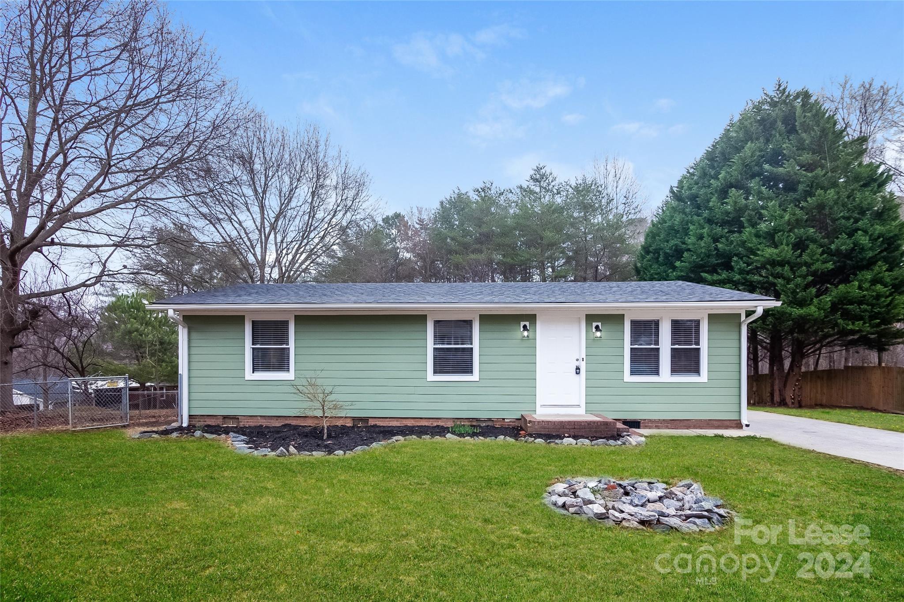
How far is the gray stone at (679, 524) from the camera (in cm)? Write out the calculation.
Opposite edges: (659, 516), (697, 532)
True span ≈ 33.3 cm
Span in pixels = √((697 - 659)² + (532 - 516)²) = 41 px
Focal length ≈ 450 px
Distance = focal length × true span / span in pixels = 450 × 33.3 / 41 = 365.5 cm
